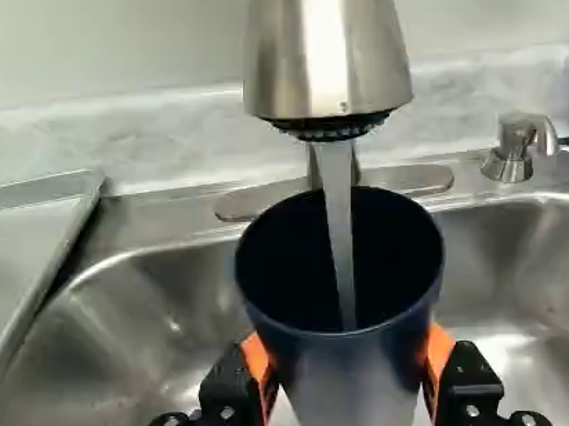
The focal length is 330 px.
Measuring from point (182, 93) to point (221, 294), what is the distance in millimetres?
220

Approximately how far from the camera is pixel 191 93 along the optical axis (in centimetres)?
40.3

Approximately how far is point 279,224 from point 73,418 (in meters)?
0.300

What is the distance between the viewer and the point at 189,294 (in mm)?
363

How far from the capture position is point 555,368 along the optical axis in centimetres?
31.4

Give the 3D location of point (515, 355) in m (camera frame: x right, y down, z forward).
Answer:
(0.287, 0.175, 0.346)

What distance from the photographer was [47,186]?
0.441 meters

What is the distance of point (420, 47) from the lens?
382 millimetres

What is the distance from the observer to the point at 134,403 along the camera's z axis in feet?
1.150

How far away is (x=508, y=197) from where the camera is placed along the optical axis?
12.21 inches

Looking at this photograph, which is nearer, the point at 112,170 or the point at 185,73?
the point at 185,73

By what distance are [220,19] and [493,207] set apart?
33.3cm

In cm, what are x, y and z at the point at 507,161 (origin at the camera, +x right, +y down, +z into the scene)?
(23.8, -5.7, 33.0)

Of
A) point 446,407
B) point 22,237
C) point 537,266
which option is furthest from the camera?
point 22,237

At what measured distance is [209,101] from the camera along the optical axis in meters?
0.400

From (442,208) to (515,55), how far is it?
0.677 feet

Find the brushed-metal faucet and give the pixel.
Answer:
(323, 37)

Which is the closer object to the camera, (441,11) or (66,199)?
(441,11)
